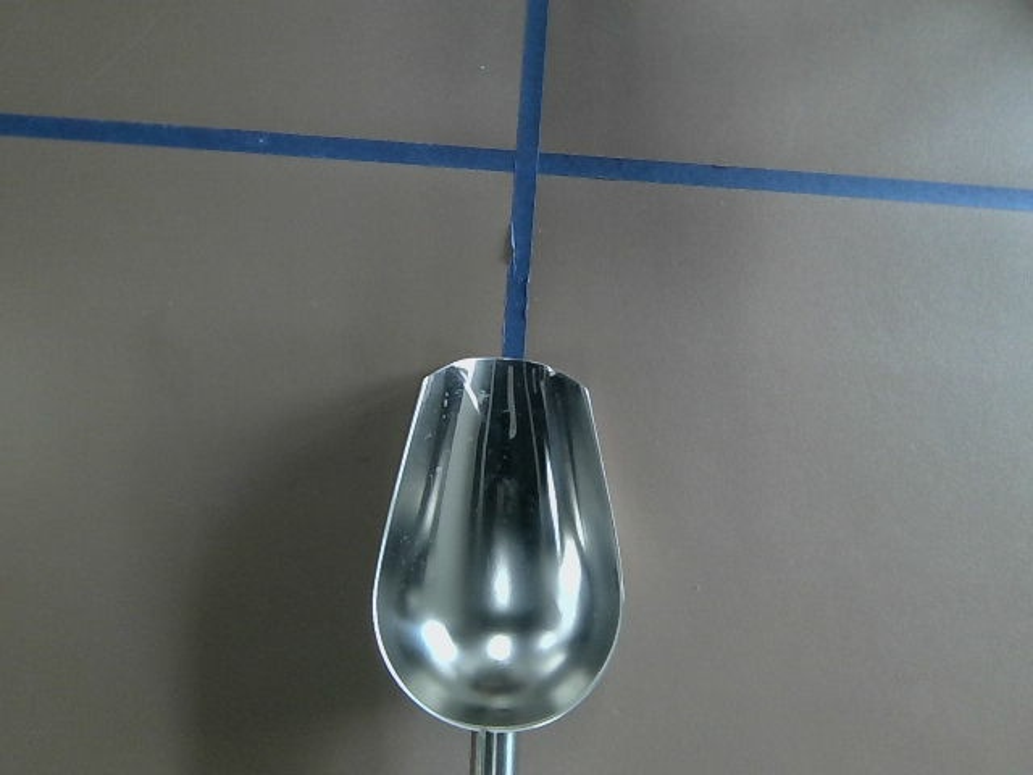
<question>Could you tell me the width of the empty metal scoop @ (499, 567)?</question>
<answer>approximately 9.8 cm</answer>
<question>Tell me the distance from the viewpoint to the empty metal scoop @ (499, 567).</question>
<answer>approximately 30.6 cm</answer>
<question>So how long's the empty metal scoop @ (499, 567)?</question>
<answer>approximately 15.1 cm</answer>
